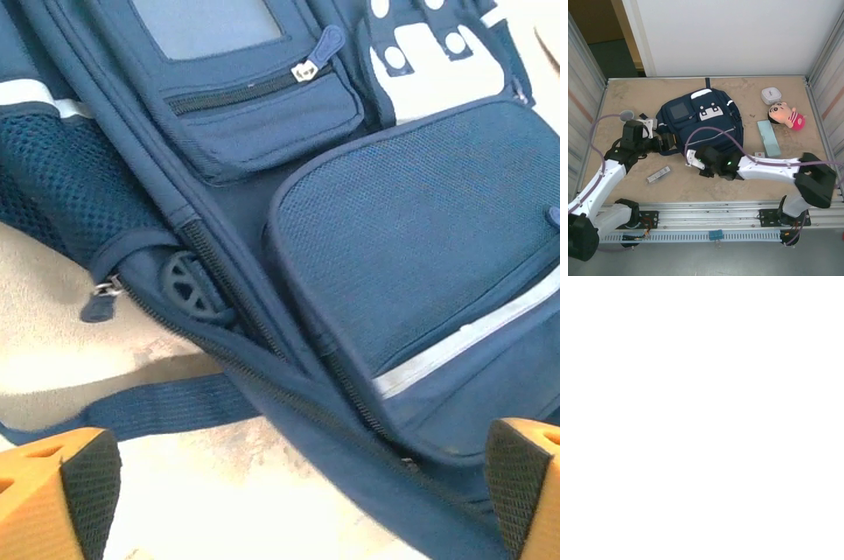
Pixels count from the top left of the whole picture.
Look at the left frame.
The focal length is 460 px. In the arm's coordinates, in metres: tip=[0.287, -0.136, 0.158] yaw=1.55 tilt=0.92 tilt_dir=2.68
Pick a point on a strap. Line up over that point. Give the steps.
Strap: at (147, 408)
Spot straight below the gripper: (150, 444)
Error right in the image ≈ -0.004 m
Error up in the image ≈ 0.016 m
Image right, in the arm's axes = (cos(yaw), sin(yaw)) = (cos(1.55), sin(1.55)) = (0.021, 1.000)
Image up, in the arm's axes = (-sin(yaw), cos(yaw)) = (-1.000, 0.021)
Move = error right × image right + error up × image up = -0.004 × (0.021, 1.000) + 0.016 × (-1.000, 0.021) = (-0.016, -0.004) m
Target = tip + move = (0.287, -0.136) + (-0.016, -0.004) = (0.271, -0.140) m
Distance to move = √((-0.016)² + (-0.004)²) = 0.016 m
Lined up before the move (within 0.02 m)? 0.016 < 0.02, so yes
